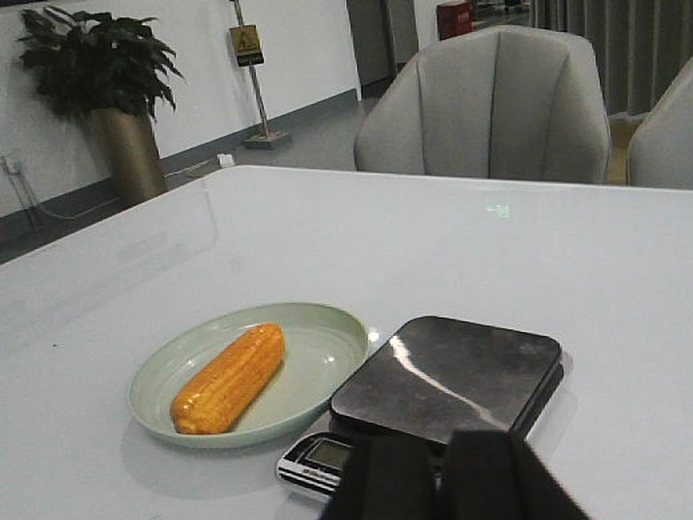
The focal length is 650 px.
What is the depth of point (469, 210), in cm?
88.5
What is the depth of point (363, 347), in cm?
55.8
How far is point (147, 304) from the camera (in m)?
0.73
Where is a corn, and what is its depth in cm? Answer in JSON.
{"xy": [215, 399], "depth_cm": 48.6}
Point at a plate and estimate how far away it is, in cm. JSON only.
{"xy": [327, 339], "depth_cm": 60.0}
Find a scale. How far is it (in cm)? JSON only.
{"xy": [445, 376], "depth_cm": 47.6}
